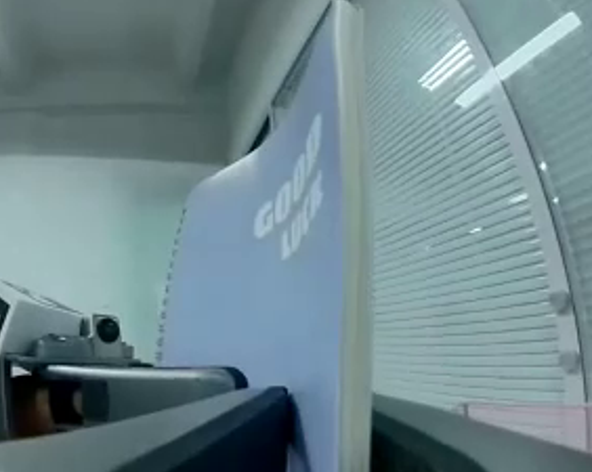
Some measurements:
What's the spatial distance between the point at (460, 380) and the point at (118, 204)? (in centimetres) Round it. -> approx 231 centimetres
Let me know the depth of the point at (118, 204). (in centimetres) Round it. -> The depth is 213 centimetres.
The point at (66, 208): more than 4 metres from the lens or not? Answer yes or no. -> No
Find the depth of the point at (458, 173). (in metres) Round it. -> I'd say 0.60 metres.
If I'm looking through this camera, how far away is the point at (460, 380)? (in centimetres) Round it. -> That's 57 centimetres.
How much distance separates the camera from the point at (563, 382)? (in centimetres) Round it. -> The point at (563, 382) sits about 38 centimetres away.
